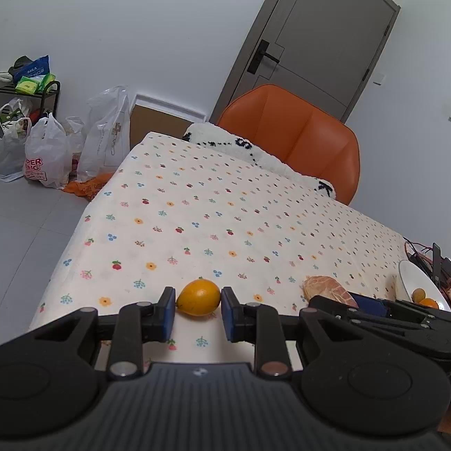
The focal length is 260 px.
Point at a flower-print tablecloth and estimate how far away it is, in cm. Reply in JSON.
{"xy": [202, 207], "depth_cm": 27.8}
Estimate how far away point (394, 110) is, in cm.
109.5
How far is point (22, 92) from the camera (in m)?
1.082
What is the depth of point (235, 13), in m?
1.102
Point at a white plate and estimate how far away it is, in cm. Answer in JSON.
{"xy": [411, 277], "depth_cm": 32.4}
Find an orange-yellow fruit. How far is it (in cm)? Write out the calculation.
Position in the image: (198, 297)
Edge pixels: (193, 317), (205, 279)
Span in pixels = √((205 − 193)² + (317 − 279)²) = 40 px
Real span ≈ 2.5 cm
Depth = focal length × real span ÷ span in pixels = 260 × 2.5 ÷ 40 = 16.2 cm
